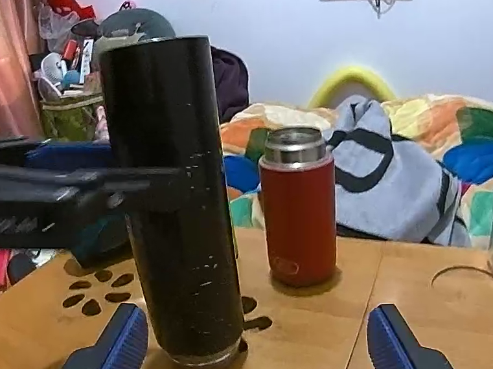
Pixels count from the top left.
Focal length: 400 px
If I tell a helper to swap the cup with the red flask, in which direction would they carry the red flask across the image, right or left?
left
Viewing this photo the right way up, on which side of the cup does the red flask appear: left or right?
right
